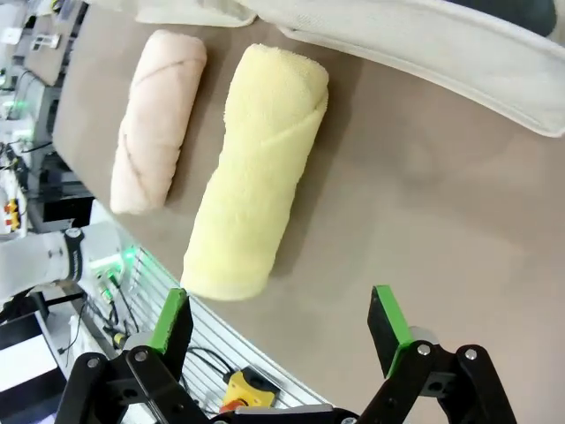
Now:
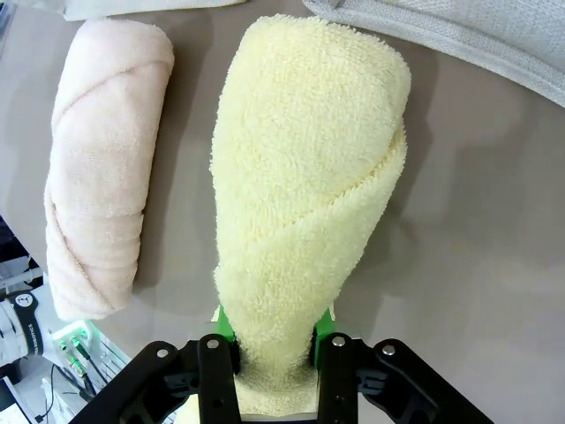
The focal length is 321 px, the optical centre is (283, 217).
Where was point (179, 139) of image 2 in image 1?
[206, 105]
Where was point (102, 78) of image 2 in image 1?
[164, 65]
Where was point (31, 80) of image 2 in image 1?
[105, 61]
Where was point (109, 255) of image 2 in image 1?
[156, 168]
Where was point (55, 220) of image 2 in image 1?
[124, 144]
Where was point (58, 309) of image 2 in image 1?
[114, 203]
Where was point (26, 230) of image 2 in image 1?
[88, 171]
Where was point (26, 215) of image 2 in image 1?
[90, 159]
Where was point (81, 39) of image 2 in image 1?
[154, 41]
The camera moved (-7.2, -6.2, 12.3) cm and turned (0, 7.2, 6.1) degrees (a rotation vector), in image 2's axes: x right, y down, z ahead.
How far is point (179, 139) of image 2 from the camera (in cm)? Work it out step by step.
Match in image 1: (206, 105)
Lens distortion: too large to triangulate
Depth ≈ 20.7 cm
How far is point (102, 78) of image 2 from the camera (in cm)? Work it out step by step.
Match in image 1: (164, 65)
Lens distortion: too large to triangulate
Depth ≈ 14.8 cm
